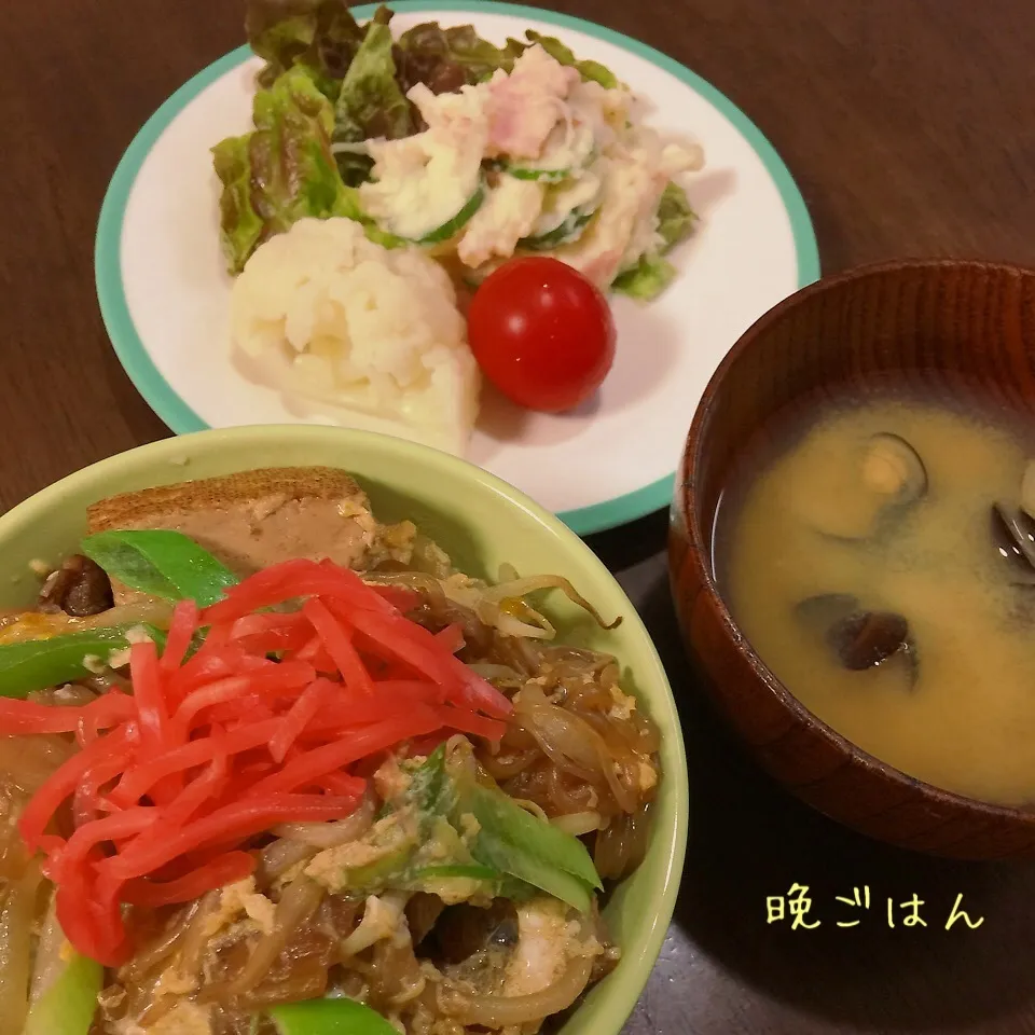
Input: Measure the red cherry tomato at x=541, y=333 to the cauliflower floret at x=358, y=331, straight line. Use centimetres. Reply in plain English.
Output: 3.5 cm or so.
Input: Pick the farther one: the grilled tofu slice at x=254, y=516 or the cauliflower floret. Reply in plain English.
Output: The cauliflower floret is further.
Input: Of the two, the red cherry tomato and the point at x=998, y=578, which is closest to the camera? Reply in plain English.
Output: The point at x=998, y=578 is nearer.
Input: Which one is closer up, the point at x=449, y=868 or the point at x=759, y=188? Reply in plain English.
Output: Should be the point at x=449, y=868.
Input: Say whether the green leaf lettuce at x=279, y=167 sits closer to the lens than the point at x=941, y=481 does. (yes/no)
Output: No
